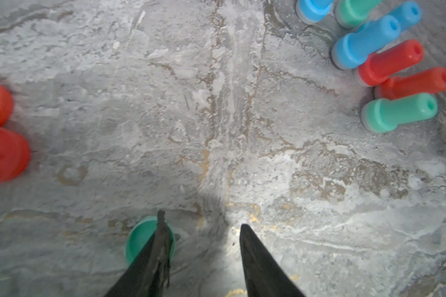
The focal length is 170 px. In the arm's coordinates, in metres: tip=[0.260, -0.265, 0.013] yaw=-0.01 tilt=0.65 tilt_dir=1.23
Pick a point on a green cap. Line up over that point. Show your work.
Green cap: pixel (137, 244)
Where the gripper would land: (202, 230)
Error right in the picture ~ -0.036 m
Error up in the picture ~ -0.003 m
Picture right, in the arm's axes = (cos(yaw), sin(yaw)) = (cos(-0.01), sin(-0.01)) = (1.000, -0.010)
Picture up, in the arm's axes = (-sin(yaw), cos(yaw)) = (0.010, 1.000)
Move = error right * picture right + error up * picture up = -0.036 * (1.000, -0.010) + (-0.003) * (0.010, 1.000) = (-0.036, -0.003) m
Target = tip + move = (0.260, -0.265) + (-0.036, -0.003) = (0.224, -0.268) m
Length of the move = sqrt((-0.036)**2 + (-0.003)**2) = 0.036 m
Lined up to begin with (within 0.02 m)? 0.036 >= 0.02, so no
